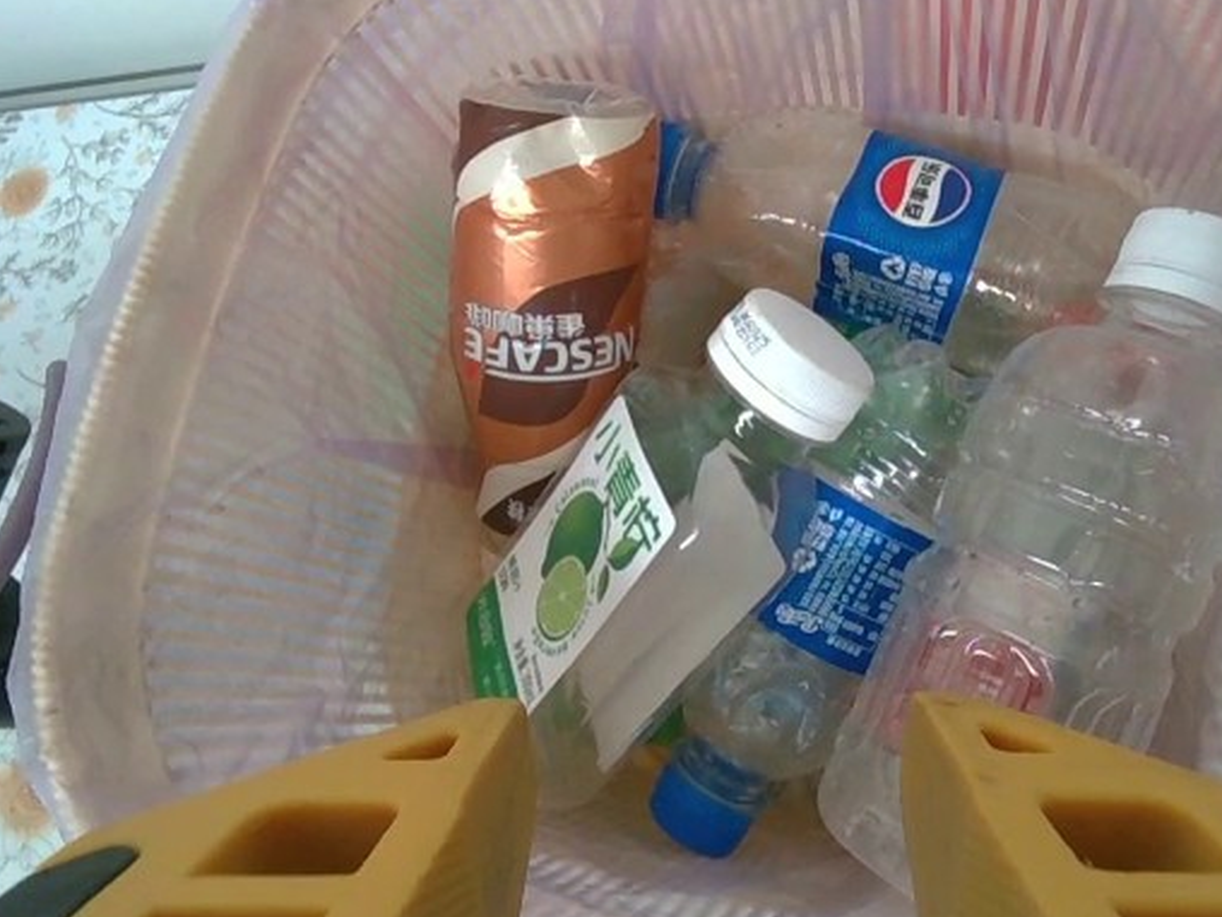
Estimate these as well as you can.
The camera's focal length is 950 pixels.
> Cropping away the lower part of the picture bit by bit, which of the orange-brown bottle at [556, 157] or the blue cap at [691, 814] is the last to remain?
the orange-brown bottle
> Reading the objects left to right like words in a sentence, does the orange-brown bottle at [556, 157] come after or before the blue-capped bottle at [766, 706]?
before
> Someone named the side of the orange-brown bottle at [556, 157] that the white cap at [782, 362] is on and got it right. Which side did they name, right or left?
right
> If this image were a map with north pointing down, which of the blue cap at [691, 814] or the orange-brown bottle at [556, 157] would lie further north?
the blue cap
